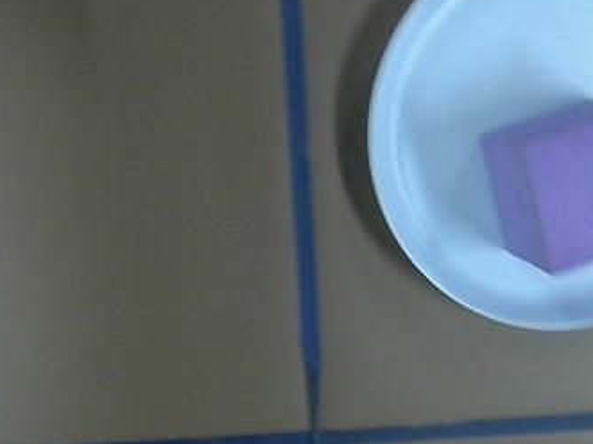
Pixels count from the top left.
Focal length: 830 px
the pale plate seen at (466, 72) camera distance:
0.404 meters
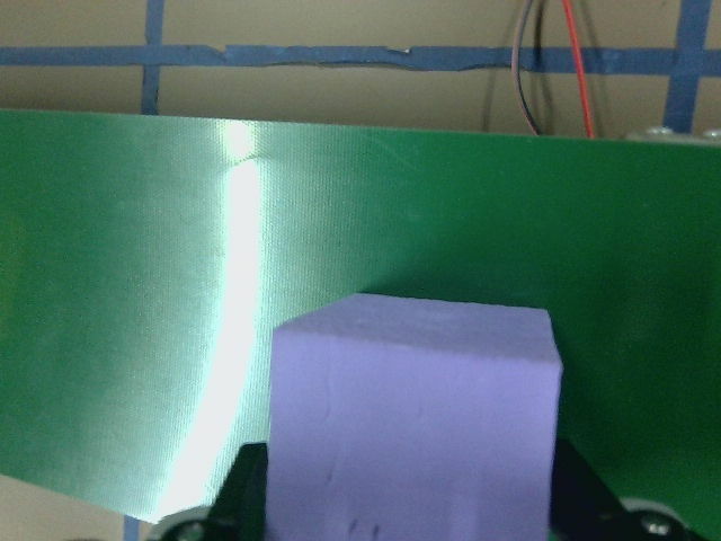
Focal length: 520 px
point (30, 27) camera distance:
0.279 meters
